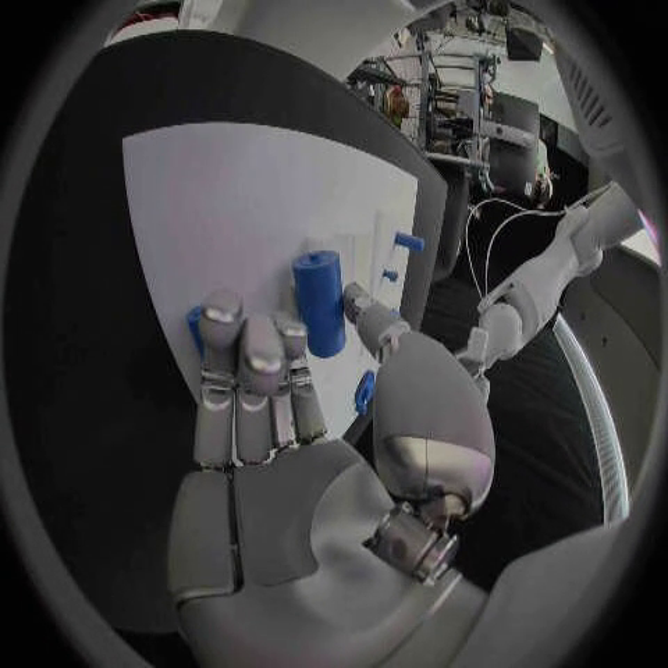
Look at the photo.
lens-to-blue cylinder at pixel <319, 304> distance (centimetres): 13.1
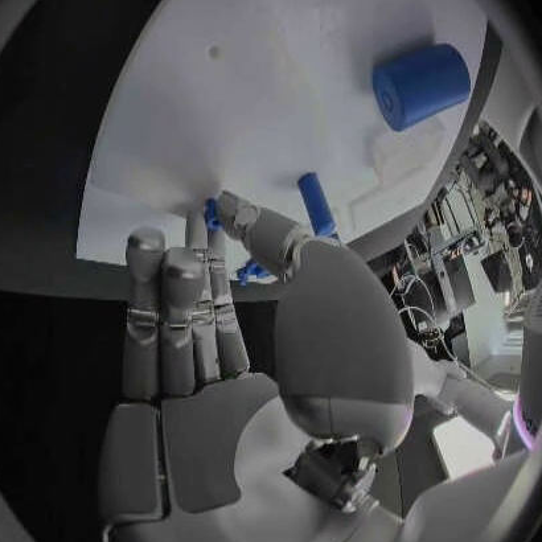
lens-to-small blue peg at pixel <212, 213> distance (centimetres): 11.6
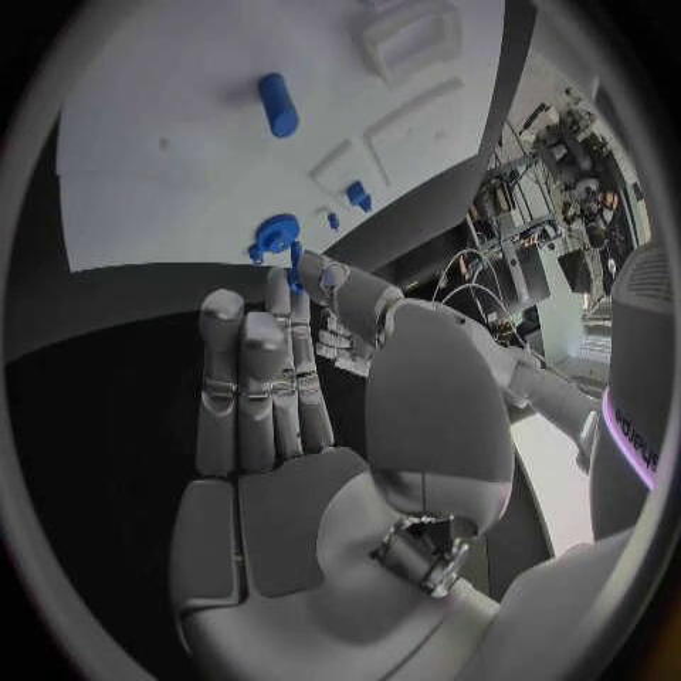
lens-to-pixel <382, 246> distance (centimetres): 52.2
